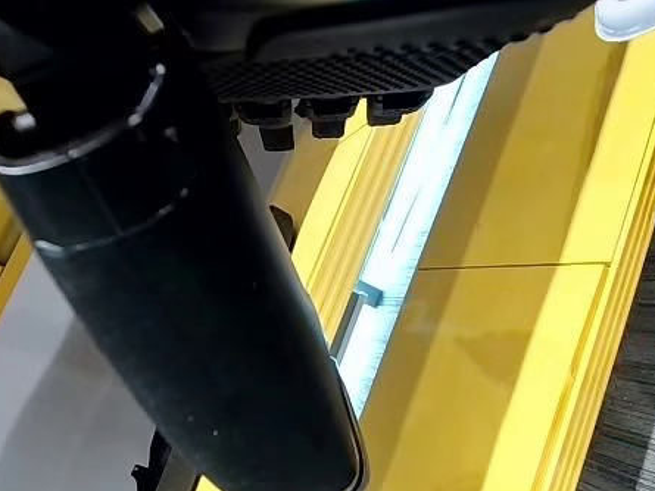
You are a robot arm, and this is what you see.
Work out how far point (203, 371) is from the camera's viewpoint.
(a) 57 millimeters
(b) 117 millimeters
(a) 57 millimeters
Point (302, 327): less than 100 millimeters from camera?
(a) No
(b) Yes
(b) Yes
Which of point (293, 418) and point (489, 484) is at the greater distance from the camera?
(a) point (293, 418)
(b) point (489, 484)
(b) point (489, 484)
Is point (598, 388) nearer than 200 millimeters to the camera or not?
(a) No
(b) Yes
(a) No
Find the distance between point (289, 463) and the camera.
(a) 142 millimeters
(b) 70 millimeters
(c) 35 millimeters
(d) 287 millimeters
(b) 70 millimeters
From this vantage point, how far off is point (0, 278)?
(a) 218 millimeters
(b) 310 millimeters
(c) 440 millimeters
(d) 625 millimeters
(d) 625 millimeters
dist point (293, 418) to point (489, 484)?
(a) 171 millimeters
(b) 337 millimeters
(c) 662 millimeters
(c) 662 millimeters
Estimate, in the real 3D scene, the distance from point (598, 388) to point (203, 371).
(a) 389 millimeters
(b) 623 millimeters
(b) 623 millimeters
